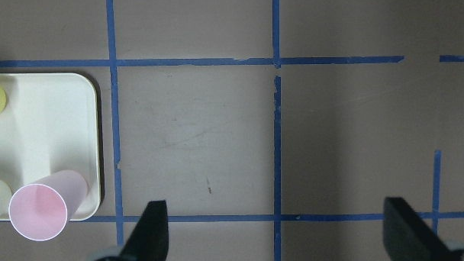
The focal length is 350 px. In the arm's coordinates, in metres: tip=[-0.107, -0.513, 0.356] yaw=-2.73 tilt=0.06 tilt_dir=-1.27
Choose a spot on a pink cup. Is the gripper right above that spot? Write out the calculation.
Pink cup: pixel (43, 205)
Going straight down, the gripper lands at: (255, 105)
Offset right in the image: about -0.290 m
Offset up in the image: about -0.123 m
Image right, in the arm's axes = (cos(yaw), sin(yaw)) = (cos(-2.73), sin(-2.73)) = (-0.916, -0.400)
Image up, in the arm's axes = (-sin(yaw), cos(yaw)) = (0.400, -0.916)
Move = offset right * image right + offset up * image up = -0.290 * (-0.916, -0.400) + (-0.123) * (0.400, -0.916) = (0.216, 0.229) m
Goal = tip + move = (-0.107, -0.513) + (0.216, 0.229) = (0.109, -0.284) m
Length of the move = sqrt(0.216^2 + 0.229^2) = 0.315 m
Lined up (within 0.02 m)? 0.315 >= 0.02, so no
